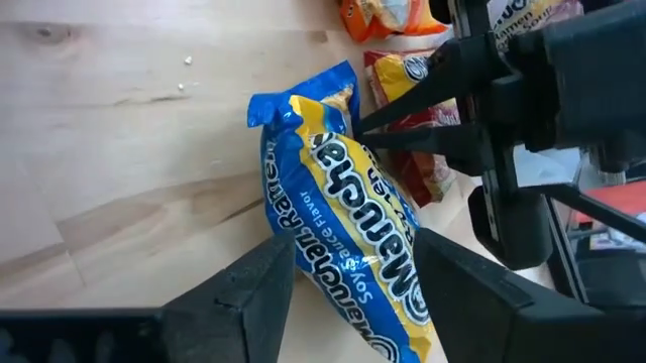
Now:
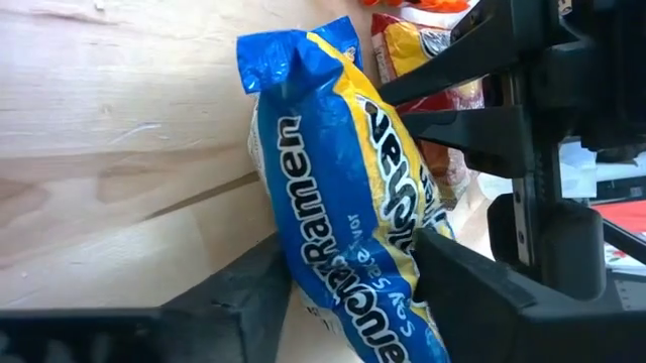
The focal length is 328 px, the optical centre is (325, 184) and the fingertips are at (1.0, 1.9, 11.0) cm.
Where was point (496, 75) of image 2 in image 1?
[462, 97]
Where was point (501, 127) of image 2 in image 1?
[462, 139]
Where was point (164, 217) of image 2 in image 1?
[230, 220]
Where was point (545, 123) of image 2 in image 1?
[498, 132]
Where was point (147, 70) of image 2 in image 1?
[211, 124]
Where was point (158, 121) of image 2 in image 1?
[222, 157]
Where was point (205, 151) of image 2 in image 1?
[252, 174]
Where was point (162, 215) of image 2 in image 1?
[229, 219]
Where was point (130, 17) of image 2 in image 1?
[198, 90]
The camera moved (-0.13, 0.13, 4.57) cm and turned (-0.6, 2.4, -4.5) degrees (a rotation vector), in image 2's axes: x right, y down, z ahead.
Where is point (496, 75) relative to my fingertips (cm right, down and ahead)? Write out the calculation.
In image 1: (462, 97)
Lens distortion: small
With the camera's turn undone = (462, 97) rotated by (0.6, -2.4, 4.5) degrees = (453, 105)
Parallax in x = 453 − 496 = -43 px
Pixels from centre = 453 − 325 = 128 px
Depth = (focal length × move right − pixels from centre × move ahead) ÷ parallax = (328 × (-0.13) − 128 × 4.57) ÷ (-43) = (-42.64 − 584.96) ÷ (-43) = -627.6 ÷ (-43) = 14.6 cm
Right of the camera = (x − centre x) × depth ÷ focal length = (496 − 325) × 14.6 ÷ 328 = 7.6 cm
Down from the camera = (y − centre y) × depth ÷ focal length = (75 − 184) × 14.6 ÷ 328 = -4.9 cm
From the fingertips = (right, down, depth) − fingertips = (7.6, -4.9, 14.6) − (1.0, 1.9, 11.0) = (6.6, -6.8, 3.6) cm
If I closed now, would that point be between the fingertips? no
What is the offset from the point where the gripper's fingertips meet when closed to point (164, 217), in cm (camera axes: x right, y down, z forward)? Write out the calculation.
In image 1: (230, 220)
Lens distortion: small
With the camera's turn undone = (230, 220) rotated by (0.6, -2.4, 4.5) degrees = (213, 209)
Parallax in x = 213 − 164 = 49 px
Pixels from centre = 213 − 325 = -112 px
Depth = (focal length × move right − pixels from centre × move ahead) ÷ parallax = (328 × (-0.13) − (-112) × 4.57) ÷ 49 = (-42.64 − (-511.84)) ÷ 49 = 469.2 ÷ 49 = 9.6 cm
Right of the camera = (x − centre x) × depth ÷ focal length = (164 − 325) × 9.6 ÷ 328 = -4.7 cm
Down from the camera = (y − centre y) × depth ÷ focal length = (217 − 184) × 9.6 ÷ 328 = 1.0 cm
From the fingertips = (right, down, depth) − fingertips = (-4.7, 1.0, 9.6) − (1.0, 1.9, 11.0) = (-5.7, -0.9, -1.4) cm
If I closed now, would that point be between the fingertips? no
